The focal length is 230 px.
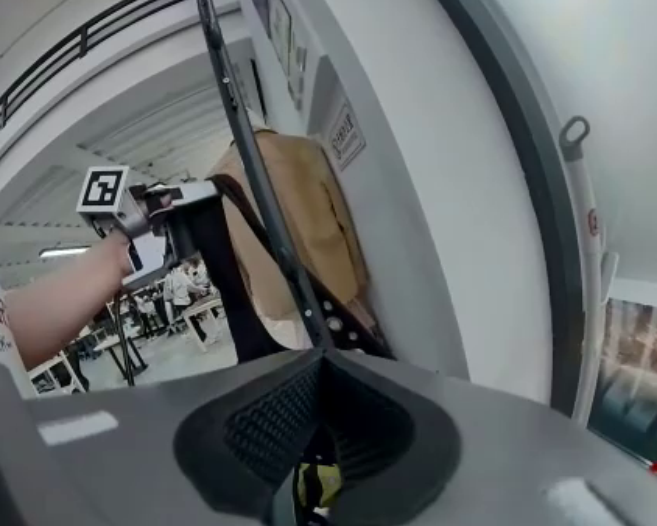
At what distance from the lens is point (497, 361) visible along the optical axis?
396mm

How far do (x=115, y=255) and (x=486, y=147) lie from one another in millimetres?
602

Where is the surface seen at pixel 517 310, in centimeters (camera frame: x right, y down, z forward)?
(37.4, 10.3, 39.3)

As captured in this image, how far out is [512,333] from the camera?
15.66 inches

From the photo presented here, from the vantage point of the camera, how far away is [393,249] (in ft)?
1.971

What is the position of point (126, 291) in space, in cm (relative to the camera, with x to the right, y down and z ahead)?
(-26.6, 4.4, 25.8)

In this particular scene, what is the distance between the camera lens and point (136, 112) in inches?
63.00

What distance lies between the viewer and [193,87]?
1.700 m

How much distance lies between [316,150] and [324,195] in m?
0.186

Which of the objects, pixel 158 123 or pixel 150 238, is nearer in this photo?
pixel 150 238

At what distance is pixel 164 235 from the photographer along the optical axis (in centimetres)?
29.6

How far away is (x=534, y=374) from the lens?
43.9 cm

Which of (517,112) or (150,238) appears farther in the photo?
(517,112)

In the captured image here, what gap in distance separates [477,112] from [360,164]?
11.78 inches

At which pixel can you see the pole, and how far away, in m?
(265,192), 0.249 m

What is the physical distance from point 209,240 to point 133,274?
122 millimetres

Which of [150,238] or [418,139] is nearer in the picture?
[150,238]

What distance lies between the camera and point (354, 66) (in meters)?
0.301
